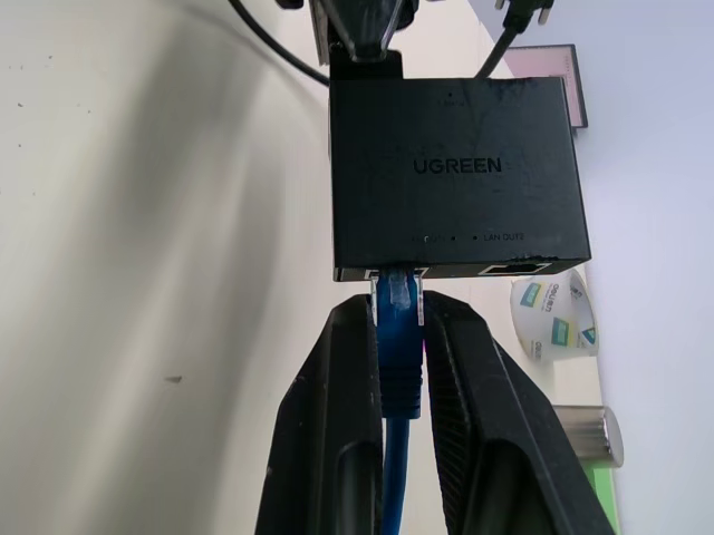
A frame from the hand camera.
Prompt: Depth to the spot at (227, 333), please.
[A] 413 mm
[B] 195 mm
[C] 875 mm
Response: B

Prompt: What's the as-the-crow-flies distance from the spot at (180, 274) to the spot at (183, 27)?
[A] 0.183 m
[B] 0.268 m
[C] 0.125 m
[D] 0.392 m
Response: C

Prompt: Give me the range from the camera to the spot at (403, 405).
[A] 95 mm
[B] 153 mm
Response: A

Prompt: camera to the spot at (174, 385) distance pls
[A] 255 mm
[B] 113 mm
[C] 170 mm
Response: C

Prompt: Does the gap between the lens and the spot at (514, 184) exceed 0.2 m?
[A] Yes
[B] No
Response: B

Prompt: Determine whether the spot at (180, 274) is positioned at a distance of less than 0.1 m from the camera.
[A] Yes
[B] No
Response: B

